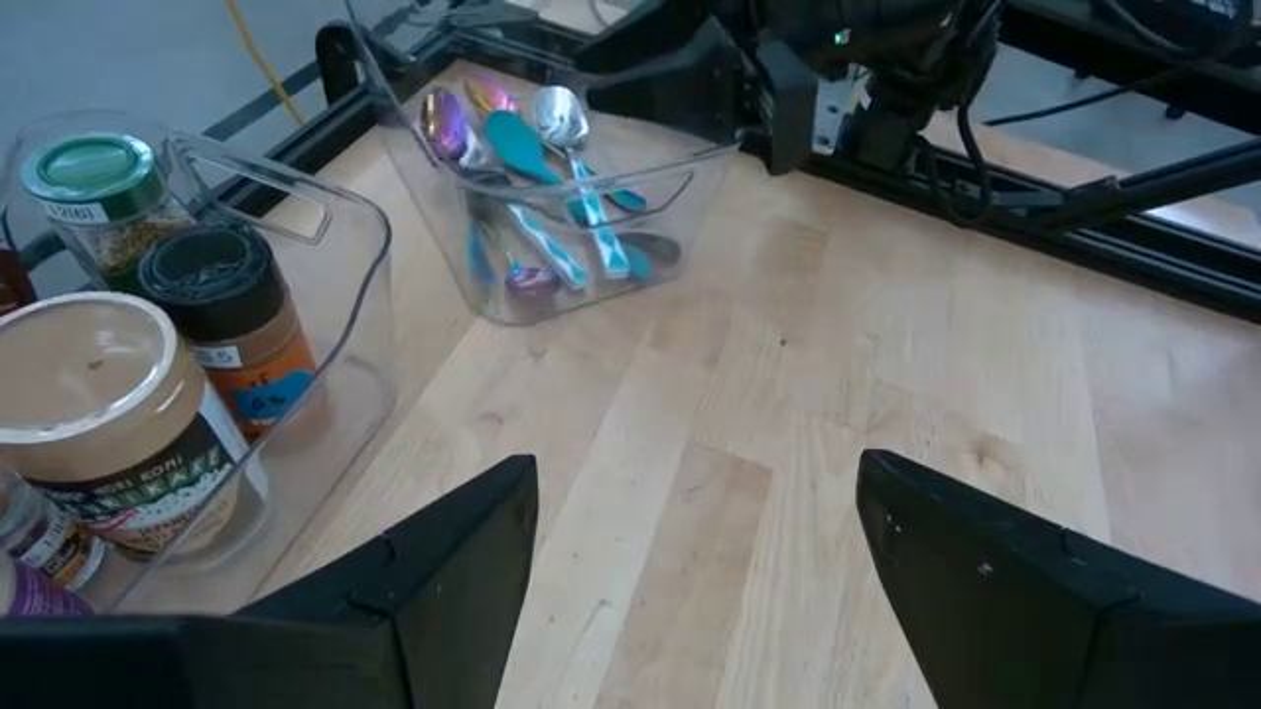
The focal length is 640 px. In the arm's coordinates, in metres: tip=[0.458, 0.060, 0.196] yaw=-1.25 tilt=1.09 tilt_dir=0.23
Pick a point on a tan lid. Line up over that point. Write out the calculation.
Tan lid: pixel (89, 343)
Where the gripper would land: below the image
Gap right in the image: about -0.173 m
Gap up in the image: about 0.080 m
Image right, in the arm's axes = (cos(yaw), sin(yaw)) = (cos(-1.25), sin(-1.25)) = (0.315, -0.949)
Image up, in the arm's axes = (-sin(yaw), cos(yaw)) = (0.949, 0.315)
Move = gap right * image right + gap up * image up = -0.173 * (0.315, -0.949) + 0.080 * (0.949, 0.315) = (0.021, 0.189) m
New position = tip + move = (0.458, 0.060) + (0.021, 0.189) = (0.479, 0.249) m
Length of the move = sqrt(0.021^2 + 0.189^2) = 0.190 m
Lined up to begin with (within 0.02 m)? 0.190 >= 0.02, so no
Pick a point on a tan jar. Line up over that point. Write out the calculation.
Tan jar: pixel (121, 436)
Where the gripper would land: below the image
Gap right in the image: about -0.152 m
Gap up in the image: about 0.050 m
Image right, in the arm's axes = (cos(yaw), sin(yaw)) = (cos(-1.25), sin(-1.25)) = (0.315, -0.949)
Image up, in the arm's axes = (-sin(yaw), cos(yaw)) = (0.949, 0.315)
Move = gap right * image right + gap up * image up = -0.152 * (0.315, -0.949) + 0.050 * (0.949, 0.315) = (0.000, 0.160) m
New position = tip + move = (0.458, 0.060) + (0.000, 0.160) = (0.458, 0.220) m
Length of the move = sqrt(0.000^2 + 0.160^2) = 0.160 m
Lined up to begin with (within 0.02 m)? 0.160 >= 0.02, so no
